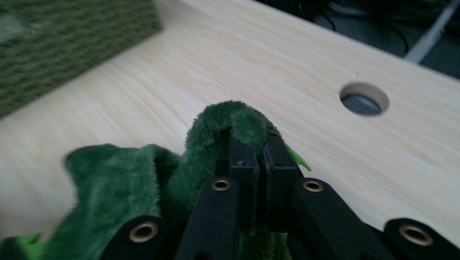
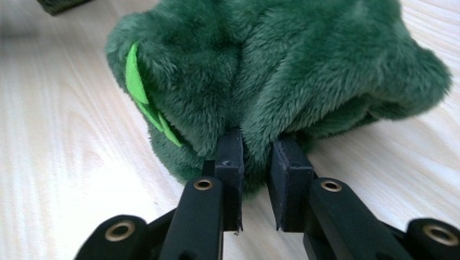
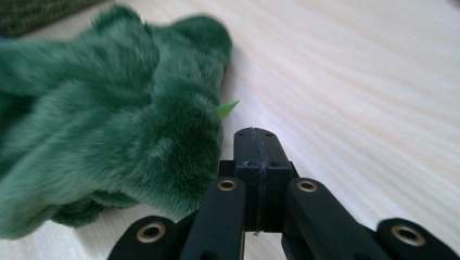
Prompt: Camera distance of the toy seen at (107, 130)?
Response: Approximately 10.4 centimeters

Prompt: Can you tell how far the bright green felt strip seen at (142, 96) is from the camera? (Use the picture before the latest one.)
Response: Approximately 7.4 centimeters

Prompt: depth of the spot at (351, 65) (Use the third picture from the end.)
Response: Approximately 28.1 centimeters

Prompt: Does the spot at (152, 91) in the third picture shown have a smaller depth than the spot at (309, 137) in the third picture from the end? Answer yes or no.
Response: Yes

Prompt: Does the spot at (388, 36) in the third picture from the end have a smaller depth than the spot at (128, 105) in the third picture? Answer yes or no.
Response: No

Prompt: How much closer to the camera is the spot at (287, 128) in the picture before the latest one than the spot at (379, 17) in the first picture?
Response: 131.7 centimeters

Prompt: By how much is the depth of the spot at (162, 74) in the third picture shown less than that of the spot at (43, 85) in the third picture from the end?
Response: 15.8 centimeters

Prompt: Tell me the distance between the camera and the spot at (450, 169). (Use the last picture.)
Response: Approximately 14.2 centimeters

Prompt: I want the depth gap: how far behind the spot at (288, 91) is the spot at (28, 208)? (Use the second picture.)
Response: Approximately 6.4 centimeters

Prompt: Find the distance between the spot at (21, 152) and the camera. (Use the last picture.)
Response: Approximately 10.2 centimeters

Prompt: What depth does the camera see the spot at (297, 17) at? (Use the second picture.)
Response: Approximately 8.1 centimeters

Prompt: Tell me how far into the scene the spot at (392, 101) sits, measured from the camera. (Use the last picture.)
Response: Approximately 17.1 centimeters

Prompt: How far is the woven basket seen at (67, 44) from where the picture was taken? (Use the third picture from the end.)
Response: Approximately 28.1 centimeters

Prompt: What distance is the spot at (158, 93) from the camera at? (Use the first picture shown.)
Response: Approximately 28.1 centimeters

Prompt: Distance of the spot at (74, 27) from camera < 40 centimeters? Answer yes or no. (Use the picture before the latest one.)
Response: Yes

